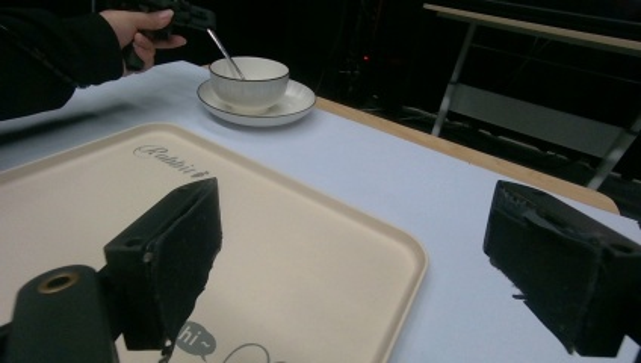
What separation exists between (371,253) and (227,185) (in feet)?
0.553

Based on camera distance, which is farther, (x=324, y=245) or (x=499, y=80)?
(x=499, y=80)

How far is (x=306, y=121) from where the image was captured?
51.7 centimetres

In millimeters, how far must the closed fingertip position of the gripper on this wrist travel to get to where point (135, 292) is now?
68

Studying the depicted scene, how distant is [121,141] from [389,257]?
0.340 m

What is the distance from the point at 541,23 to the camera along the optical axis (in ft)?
3.372

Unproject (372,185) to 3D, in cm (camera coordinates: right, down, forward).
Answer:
(6.3, 0.5, 39.4)

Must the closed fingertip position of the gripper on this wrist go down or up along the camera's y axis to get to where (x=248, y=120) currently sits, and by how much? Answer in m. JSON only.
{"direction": "up", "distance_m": 0.090}

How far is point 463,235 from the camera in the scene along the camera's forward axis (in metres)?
0.338

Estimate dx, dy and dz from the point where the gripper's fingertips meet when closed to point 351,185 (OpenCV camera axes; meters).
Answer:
(0.028, -0.002, 0.277)

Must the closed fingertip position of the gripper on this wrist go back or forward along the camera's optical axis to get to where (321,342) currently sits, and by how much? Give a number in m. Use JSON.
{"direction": "forward", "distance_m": 0.112}

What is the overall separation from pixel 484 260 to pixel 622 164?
2.112 m

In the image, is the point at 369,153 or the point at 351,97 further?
the point at 351,97

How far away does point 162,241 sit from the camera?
0.217ft

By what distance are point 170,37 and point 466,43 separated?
1.443 metres

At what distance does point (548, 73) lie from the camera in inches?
64.45

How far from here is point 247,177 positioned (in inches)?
14.56

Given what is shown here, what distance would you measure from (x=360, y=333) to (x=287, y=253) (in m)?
0.091

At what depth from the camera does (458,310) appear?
0.857 feet

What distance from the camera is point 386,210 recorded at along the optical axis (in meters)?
0.357

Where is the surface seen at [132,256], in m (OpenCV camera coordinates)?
(-0.035, 0.014, 0.062)

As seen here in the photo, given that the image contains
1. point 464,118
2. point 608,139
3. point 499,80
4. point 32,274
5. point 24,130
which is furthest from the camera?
point 464,118

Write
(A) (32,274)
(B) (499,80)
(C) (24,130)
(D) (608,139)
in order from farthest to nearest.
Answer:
1. (B) (499,80)
2. (D) (608,139)
3. (C) (24,130)
4. (A) (32,274)

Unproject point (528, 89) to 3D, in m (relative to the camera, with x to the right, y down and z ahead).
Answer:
(1.091, -0.477, 1.707)

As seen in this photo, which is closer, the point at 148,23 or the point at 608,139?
the point at 148,23

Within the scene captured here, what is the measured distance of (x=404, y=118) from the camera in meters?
2.001

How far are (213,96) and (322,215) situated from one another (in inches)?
11.10
